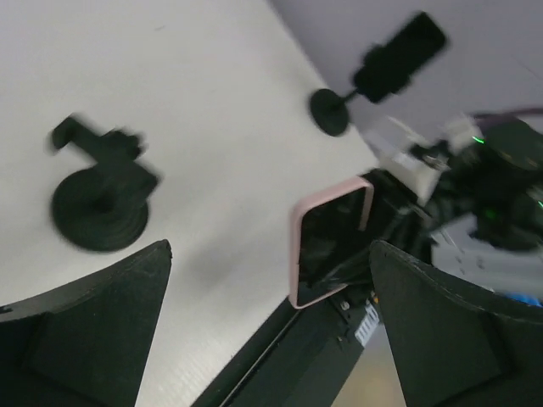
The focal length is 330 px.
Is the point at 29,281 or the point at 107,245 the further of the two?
the point at 107,245

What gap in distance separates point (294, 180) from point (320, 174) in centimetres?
6.5

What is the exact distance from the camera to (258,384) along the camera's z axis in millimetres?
453

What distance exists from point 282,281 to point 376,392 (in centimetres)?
26.3

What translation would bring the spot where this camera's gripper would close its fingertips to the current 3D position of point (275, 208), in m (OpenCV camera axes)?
(0.005, -0.018, 0.398)

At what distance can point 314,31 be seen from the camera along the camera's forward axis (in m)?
0.771

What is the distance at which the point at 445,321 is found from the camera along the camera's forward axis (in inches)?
3.28

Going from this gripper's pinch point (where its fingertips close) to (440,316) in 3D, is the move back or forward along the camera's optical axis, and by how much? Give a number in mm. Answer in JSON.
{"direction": "back", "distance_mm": 64}

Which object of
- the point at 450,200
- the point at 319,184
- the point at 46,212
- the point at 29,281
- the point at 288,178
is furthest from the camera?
the point at 319,184

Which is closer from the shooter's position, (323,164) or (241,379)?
(241,379)

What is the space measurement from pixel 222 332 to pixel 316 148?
0.372 m

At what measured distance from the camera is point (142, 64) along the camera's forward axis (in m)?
0.478

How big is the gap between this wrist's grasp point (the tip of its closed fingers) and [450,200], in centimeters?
23.0

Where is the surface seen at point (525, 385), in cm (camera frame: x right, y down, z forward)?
(4.7, 3.3, 6.1)

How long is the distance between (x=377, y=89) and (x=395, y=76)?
3.8cm

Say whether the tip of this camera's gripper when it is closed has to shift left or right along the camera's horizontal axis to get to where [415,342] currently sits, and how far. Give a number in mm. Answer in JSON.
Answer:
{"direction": "right", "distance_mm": 45}

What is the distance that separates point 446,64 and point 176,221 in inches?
22.94

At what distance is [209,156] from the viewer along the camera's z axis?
0.503 metres

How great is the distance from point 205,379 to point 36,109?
387 millimetres

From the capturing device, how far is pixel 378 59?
21.68 inches

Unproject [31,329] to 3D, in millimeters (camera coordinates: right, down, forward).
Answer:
(-48, 24, 65)

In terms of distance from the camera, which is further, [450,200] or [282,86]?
[282,86]

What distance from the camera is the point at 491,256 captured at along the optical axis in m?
0.481

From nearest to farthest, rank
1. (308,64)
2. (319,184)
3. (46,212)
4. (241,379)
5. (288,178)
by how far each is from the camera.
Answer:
(46,212) → (241,379) → (288,178) → (319,184) → (308,64)

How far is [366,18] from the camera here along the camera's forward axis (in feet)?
2.260

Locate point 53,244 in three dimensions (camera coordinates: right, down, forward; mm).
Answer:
(-243, 39, 365)

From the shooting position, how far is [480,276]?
19.02 inches
